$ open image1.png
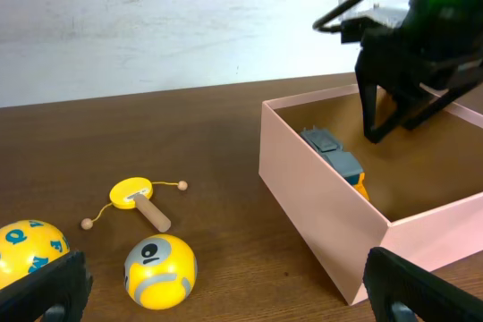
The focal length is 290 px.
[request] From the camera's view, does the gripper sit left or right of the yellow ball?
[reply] right
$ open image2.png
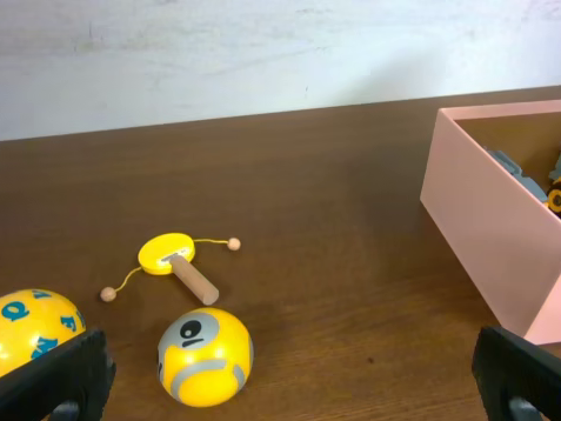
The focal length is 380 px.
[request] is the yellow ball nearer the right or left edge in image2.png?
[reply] left
